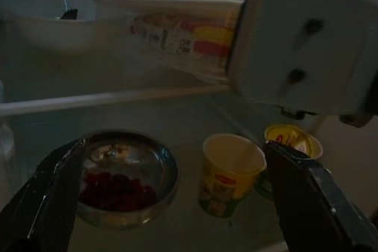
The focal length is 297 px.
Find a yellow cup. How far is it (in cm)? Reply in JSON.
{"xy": [231, 172], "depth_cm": 37.4}
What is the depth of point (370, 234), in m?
0.063
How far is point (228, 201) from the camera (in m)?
0.404
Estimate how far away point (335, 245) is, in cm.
6.7
